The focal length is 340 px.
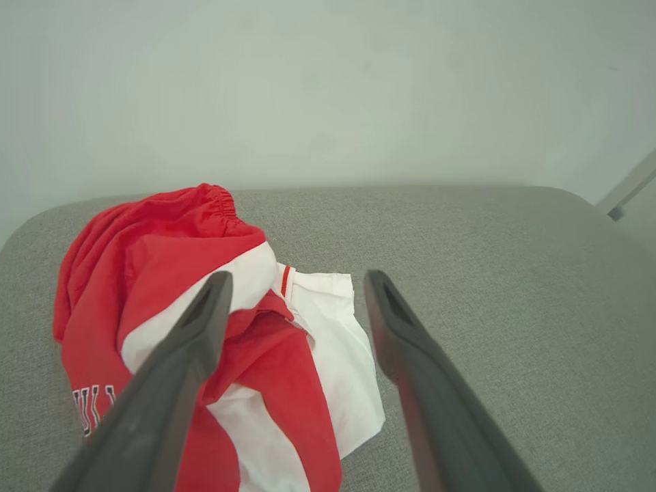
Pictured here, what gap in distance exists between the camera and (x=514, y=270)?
0.381 m

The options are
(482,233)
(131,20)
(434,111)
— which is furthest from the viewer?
(434,111)

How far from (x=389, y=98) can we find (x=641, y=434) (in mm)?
445

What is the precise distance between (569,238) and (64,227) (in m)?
0.587

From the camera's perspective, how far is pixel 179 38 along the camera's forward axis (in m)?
0.331

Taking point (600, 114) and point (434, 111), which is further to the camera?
point (600, 114)

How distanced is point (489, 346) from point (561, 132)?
483mm

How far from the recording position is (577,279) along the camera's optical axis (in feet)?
1.320

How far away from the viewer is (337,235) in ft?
1.128

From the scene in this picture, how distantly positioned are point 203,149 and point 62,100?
0.500 feet

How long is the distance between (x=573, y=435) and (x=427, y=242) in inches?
8.42

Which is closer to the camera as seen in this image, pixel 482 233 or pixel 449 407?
pixel 449 407

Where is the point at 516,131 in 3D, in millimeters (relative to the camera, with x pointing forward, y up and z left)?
(562, 185, -305)

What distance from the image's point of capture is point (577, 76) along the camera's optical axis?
506mm

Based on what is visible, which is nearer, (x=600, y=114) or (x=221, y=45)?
(x=221, y=45)

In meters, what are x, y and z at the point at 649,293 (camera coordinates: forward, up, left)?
(0.427, -0.061, -0.414)

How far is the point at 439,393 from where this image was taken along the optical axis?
6.5 centimetres

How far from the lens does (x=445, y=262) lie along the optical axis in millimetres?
356

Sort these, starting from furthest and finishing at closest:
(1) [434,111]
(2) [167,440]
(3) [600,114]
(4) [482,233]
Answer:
(3) [600,114]
(1) [434,111]
(4) [482,233]
(2) [167,440]

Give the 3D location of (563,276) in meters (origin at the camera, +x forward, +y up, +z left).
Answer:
(0.399, -0.036, -0.278)

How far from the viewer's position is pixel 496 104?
19.96 inches

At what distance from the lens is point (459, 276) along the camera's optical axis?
1.136 feet

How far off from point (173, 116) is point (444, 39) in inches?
13.01
